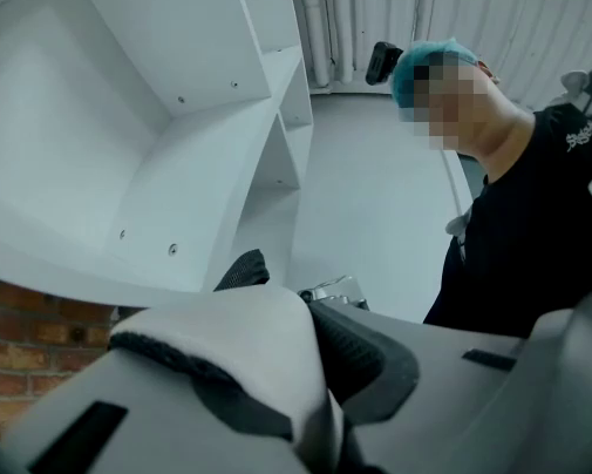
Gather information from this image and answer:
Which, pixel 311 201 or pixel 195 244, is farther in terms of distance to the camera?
pixel 311 201

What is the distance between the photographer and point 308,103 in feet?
1.673

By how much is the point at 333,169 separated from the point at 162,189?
85.0cm

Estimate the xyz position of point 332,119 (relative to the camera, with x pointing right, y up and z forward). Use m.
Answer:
(0.251, 0.814, 1.047)

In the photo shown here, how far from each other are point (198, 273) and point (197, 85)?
0.313m

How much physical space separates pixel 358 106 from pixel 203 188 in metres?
1.376

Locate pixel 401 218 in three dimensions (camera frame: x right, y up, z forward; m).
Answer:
(0.492, 0.077, 0.745)

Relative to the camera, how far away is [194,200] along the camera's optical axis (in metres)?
0.196

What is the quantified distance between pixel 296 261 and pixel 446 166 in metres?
1.002

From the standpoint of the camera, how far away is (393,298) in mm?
653

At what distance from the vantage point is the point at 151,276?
6.82 inches

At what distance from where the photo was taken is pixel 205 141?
9.08 inches

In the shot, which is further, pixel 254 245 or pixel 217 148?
pixel 254 245

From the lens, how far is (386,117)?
0.971 meters

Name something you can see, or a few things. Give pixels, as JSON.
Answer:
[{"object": "cream padded strap", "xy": [250, 345]}]

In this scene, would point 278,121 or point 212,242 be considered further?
point 278,121

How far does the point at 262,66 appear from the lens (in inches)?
7.39

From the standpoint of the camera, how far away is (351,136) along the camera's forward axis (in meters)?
0.961
